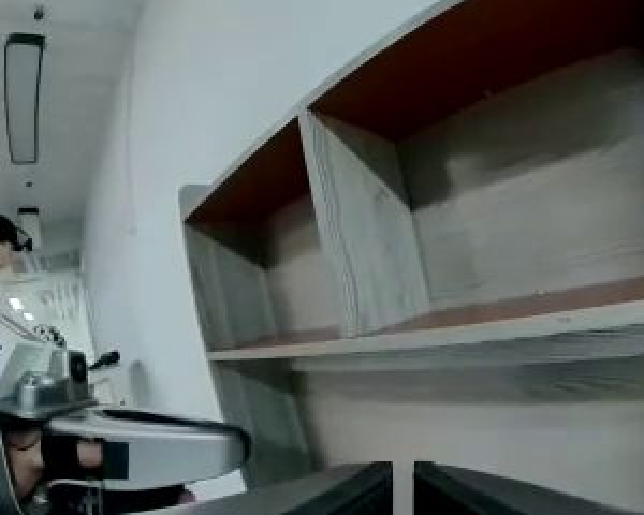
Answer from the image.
Prompt: Checking: how far is point 411,260 from my camera right now? Use inches. Number only.
Response: 13.3

Prompt: Measure point 310,237 to point 561,48, straight line. Use inches. Number only.
Response: 15.3

Prompt: As seen in the photo, which lies farther from the camera: point 310,237 or point 561,48?
Response: point 310,237

Prompt: Of point 615,337 and point 554,168, is the latter farther from the camera? Reply YES or NO.
Response: YES

Prompt: nearer the camera? point 286,378 or point 275,179
Response: point 275,179

